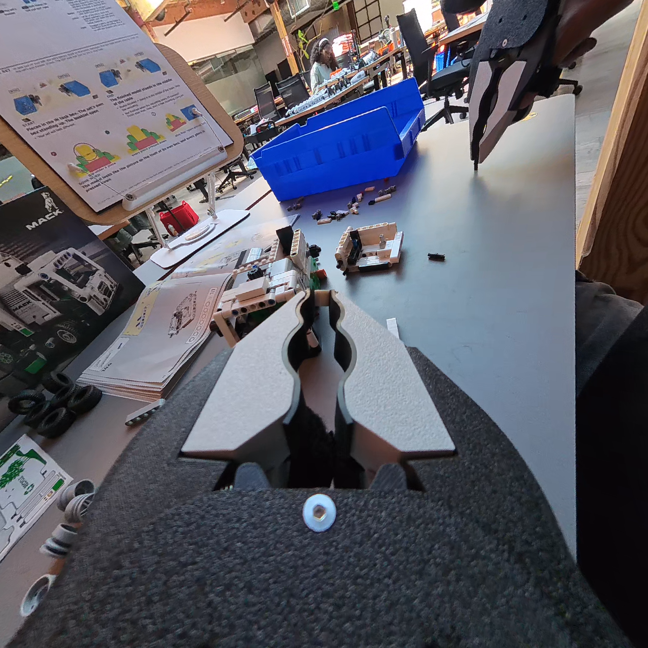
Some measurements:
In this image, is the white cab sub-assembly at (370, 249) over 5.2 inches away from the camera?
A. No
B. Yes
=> B.
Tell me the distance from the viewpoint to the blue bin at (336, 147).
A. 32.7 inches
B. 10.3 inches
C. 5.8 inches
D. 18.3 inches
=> D.
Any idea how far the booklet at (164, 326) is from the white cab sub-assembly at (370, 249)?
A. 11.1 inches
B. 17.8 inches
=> A.
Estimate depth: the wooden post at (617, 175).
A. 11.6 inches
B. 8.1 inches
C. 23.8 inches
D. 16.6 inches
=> C.
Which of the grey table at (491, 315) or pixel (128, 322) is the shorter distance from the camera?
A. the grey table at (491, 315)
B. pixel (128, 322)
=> A.
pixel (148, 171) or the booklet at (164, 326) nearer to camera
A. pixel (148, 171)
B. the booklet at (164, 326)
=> B.
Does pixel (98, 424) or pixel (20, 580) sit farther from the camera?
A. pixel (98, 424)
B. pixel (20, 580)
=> A.
